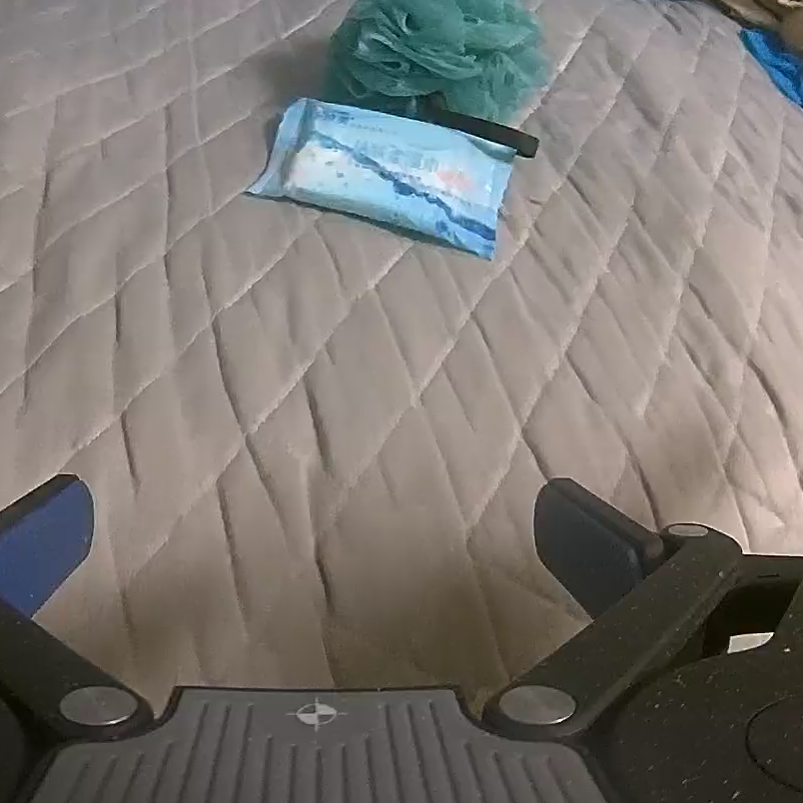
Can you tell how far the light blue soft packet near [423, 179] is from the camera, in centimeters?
34.8 centimeters

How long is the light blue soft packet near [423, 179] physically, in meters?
0.119 meters

